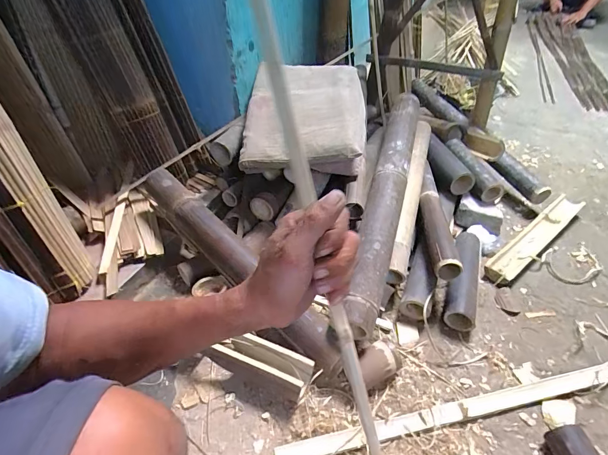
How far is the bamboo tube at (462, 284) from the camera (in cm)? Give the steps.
Edges: (469, 232), (458, 331)
Actual span ≈ 23.8 cm
Span in pixels = √((469 - 458)² + (331 - 232)²) = 100 px
Focal length ≈ 350 px
Depth = focal length × actual span / span in pixels = 350 × 23.8 / 100 = 83.3 cm
